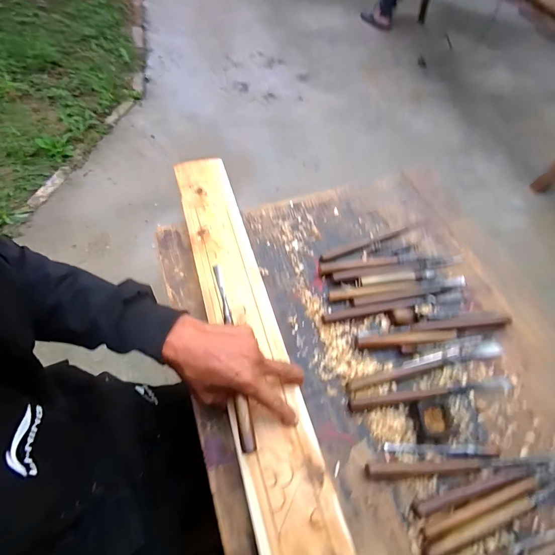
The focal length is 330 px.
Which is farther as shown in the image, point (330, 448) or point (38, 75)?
point (38, 75)

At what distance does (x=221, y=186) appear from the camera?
2.124 ft

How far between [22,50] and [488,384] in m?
2.335

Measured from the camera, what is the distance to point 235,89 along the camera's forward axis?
5.778ft

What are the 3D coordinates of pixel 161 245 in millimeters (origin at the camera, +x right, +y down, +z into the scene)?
(-213, -59, 604)

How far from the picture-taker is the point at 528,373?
50.5 centimetres

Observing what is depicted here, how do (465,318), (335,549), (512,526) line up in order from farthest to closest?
(465,318) > (512,526) > (335,549)

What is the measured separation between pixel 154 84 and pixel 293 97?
2.345ft

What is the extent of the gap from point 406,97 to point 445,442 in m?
1.995

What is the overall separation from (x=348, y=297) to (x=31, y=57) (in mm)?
2029

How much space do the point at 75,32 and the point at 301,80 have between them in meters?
1.319

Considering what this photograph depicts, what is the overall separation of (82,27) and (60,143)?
1097 millimetres

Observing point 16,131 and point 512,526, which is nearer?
point 512,526

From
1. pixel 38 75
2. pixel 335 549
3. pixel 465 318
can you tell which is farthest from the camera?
pixel 38 75

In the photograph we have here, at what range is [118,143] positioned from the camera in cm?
141.5

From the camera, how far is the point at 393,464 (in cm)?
42.1

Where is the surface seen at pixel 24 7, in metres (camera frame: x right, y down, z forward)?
(-1.449, -1.544, 1.890)

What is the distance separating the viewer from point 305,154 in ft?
5.240

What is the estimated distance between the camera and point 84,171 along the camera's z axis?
1300mm

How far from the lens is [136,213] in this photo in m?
1.236

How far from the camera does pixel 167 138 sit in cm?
147.4

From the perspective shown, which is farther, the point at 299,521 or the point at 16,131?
the point at 16,131

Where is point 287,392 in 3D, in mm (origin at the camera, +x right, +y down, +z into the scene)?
(13, 154, 440)
